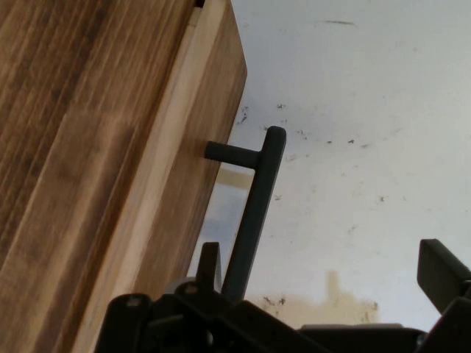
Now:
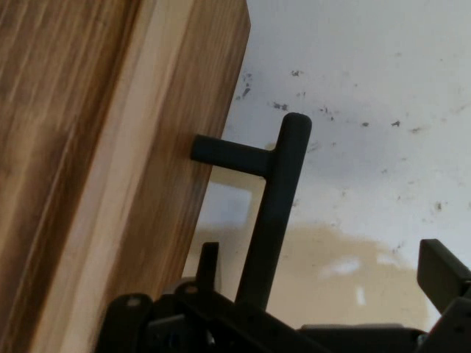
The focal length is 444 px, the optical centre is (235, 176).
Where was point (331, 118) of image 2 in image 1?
[305, 138]
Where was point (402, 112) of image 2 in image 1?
[355, 133]
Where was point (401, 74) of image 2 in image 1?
[355, 107]
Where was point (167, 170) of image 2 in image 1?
[189, 159]
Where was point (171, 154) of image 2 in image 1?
[193, 149]
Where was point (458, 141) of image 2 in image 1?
[395, 153]
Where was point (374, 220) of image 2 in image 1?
[336, 210]
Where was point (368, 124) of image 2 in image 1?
[331, 142]
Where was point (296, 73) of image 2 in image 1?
[280, 106]
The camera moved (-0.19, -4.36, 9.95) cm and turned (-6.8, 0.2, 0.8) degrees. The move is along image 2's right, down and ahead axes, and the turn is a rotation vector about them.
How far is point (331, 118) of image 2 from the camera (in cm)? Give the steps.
In image 1: (305, 138)
Lens distortion: small
Corrected for the turn = (305, 138) rotated by (6.8, -0.2, -0.8) degrees = (304, 83)
Disparity in y = 83 - 118 = -35 px
Pixels from centre = 83 - 176 = -93 px
Depth = (focal length × move down - pixels from centre × move ahead) / disparity = (444 × (-4.36) - (-93) × 9.95) / (-35) = (-1935.84 - (-925.35)) / (-35) = -1010.49 / (-35) = 28.9 cm
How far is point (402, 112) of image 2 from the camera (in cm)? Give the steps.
In image 1: (355, 133)
Lens distortion: small
Corrected for the turn = (355, 133) rotated by (6.8, -0.2, -0.8) degrees = (355, 77)
Disparity in x = 355 - 402 = -47 px
Pixels from centre = 355 - 235 = 120 px
Depth = (focal length × move right - pixels from centre × move ahead) / disparity = (444 × (-0.19) - 120 × 9.95) / (-47) = (-84.36 - 1194) / (-47) = -1278.36 / (-47) = 27.2 cm
